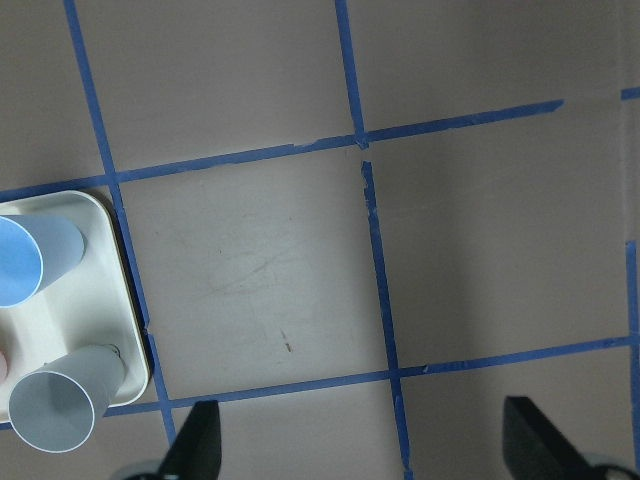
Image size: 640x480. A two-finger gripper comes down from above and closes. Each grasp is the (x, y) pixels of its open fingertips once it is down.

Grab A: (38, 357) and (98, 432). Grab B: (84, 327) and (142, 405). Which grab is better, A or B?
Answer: A

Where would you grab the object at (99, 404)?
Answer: [[31, 361], [105, 428]]

